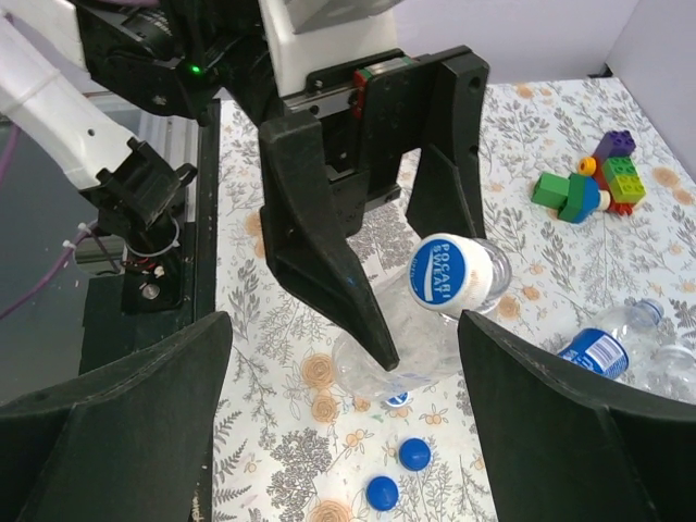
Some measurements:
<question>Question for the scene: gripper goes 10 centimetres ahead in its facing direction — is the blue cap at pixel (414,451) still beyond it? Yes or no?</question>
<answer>No</answer>
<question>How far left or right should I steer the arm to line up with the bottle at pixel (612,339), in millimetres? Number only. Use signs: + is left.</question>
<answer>-273</answer>
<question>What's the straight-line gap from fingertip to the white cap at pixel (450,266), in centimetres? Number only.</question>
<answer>4.4</answer>
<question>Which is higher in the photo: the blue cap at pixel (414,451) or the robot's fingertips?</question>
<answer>The robot's fingertips</answer>
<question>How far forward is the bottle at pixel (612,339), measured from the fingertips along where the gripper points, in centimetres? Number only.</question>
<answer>14.2</answer>
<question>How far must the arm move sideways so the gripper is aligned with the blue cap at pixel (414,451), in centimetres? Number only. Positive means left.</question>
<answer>-6.7</answer>
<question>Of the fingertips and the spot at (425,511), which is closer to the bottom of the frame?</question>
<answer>The spot at (425,511)</answer>
